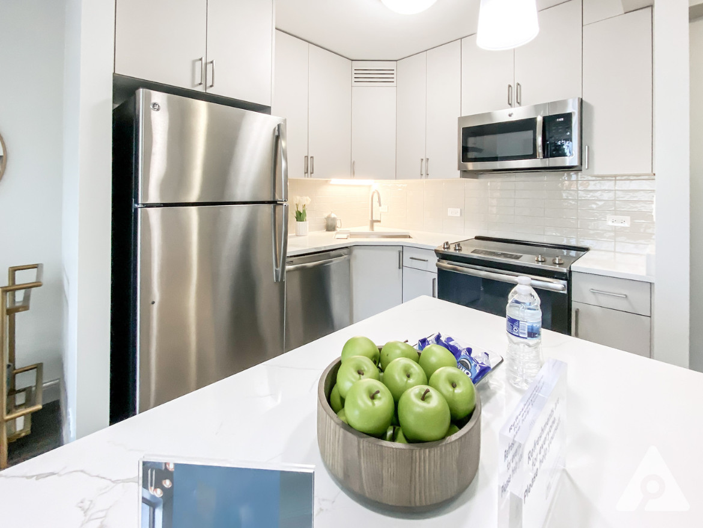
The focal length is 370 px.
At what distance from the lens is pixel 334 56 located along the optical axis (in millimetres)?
3100

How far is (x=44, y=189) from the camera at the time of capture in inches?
86.0

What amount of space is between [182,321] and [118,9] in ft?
4.59

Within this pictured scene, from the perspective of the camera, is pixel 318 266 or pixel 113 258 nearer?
pixel 113 258

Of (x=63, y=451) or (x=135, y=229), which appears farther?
(x=135, y=229)

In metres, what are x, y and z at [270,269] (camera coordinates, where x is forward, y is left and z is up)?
(2.09, 0.45, -0.03)

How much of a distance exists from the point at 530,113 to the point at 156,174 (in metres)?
2.20

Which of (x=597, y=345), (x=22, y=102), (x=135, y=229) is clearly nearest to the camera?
(x=597, y=345)

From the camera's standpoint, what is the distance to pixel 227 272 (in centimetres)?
191

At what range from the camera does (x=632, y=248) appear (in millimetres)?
2338

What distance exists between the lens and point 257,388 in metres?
0.84

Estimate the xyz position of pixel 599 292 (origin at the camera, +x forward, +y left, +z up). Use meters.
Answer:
(1.96, -1.30, -0.15)

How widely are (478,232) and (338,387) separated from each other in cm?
278

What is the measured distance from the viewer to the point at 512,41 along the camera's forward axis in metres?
1.28

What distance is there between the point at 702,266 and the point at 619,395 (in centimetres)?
152

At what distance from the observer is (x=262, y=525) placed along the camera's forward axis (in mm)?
402

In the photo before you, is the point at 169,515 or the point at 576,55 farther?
the point at 576,55

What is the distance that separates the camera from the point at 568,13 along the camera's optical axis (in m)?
2.28

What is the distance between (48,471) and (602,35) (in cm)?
297

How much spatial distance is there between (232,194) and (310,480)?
1.70 m

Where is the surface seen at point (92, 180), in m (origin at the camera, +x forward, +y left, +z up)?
(1.62, 1.12, 0.36)

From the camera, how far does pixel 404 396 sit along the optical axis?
1.65ft

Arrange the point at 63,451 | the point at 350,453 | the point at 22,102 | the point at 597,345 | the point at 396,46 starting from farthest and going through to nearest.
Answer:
the point at 396,46 > the point at 22,102 > the point at 597,345 > the point at 63,451 > the point at 350,453
